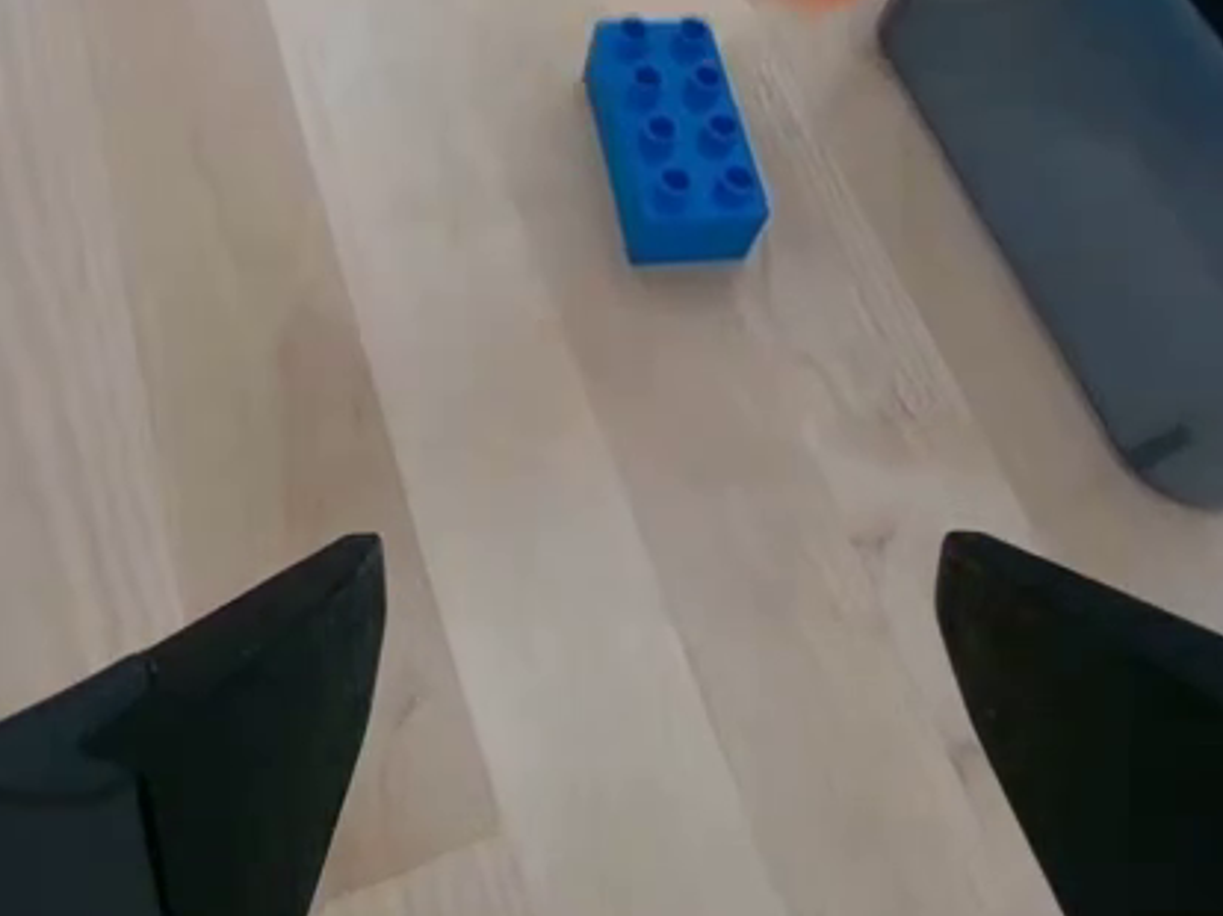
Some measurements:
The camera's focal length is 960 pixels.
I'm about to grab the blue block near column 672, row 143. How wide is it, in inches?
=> around 1.4 inches
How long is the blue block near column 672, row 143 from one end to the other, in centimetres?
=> around 6.5 centimetres
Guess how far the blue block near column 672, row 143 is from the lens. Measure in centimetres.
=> around 23.0 centimetres
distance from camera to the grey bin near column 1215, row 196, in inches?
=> around 7.7 inches
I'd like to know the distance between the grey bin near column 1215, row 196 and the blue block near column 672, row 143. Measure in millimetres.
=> around 115 millimetres
